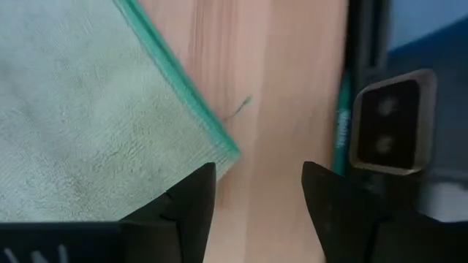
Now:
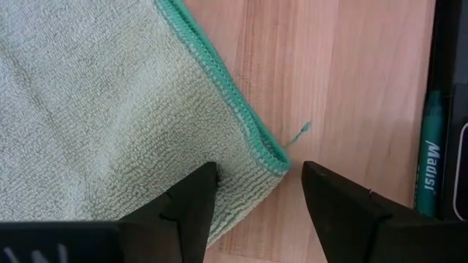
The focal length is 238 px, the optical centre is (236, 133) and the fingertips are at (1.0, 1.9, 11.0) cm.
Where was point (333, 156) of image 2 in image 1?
[269, 121]
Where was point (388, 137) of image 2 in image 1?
[310, 105]
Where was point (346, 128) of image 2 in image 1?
[278, 99]
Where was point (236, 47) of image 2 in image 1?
[189, 38]
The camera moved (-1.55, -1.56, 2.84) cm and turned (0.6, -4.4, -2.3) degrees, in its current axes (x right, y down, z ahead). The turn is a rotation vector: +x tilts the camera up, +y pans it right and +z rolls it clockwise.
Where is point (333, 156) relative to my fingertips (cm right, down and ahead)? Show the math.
In image 1: (269, 121)
Lens distortion: small
Corrected for the turn = (269, 121) rotated by (-0.6, 4.4, 2.3) degrees = (288, 125)
Shift in x = 288 - 333 = -45 px
Pixels from centre = 288 - 236 = 52 px
Depth = (focal length × move right - pixels from centre × move ahead) / shift = (238 × (-1.55) - 52 × 2.84) / (-45) = (-368.9 - 147.68) / (-45) = -516.58 / (-45) = 11.5 cm
Right of the camera = (x - centre x) × depth / focal length = (333 - 236) × 11.5 / 238 = 4.7 cm
Down from the camera = (y - centre y) × depth / focal length = (156 - 133) × 11.5 / 238 = 1.1 cm
From the fingertips = (right, down, depth) - fingertips = (4.7, 1.1, 11.5) - (1.0, 1.9, 11.0) = (3.7, -0.8, 0.5) cm
Between the fingers? maybe
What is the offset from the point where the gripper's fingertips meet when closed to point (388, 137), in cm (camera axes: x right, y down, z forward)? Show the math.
In image 1: (310, 105)
Lens distortion: small
Corrected for the turn = (310, 105) rotated by (-0.6, 4.4, 2.3) degrees = (332, 110)
Shift in x = 332 - 388 = -56 px
Pixels from centre = 332 - 236 = 96 px
Depth = (focal length × move right - pixels from centre × move ahead) / shift = (238 × (-1.55) - 96 × 2.84) / (-56) = (-368.9 - 272.64) / (-56) = -641.54 / (-56) = 11.5 cm
Right of the camera ≈ 7.5 cm
Down from the camera ≈ 0.2 cm
From the fingertips = (right, down, depth) - fingertips = (7.5, 0.2, 11.5) - (1.0, 1.9, 11.0) = (6.5, -1.7, 0.5) cm
Between the fingers? no
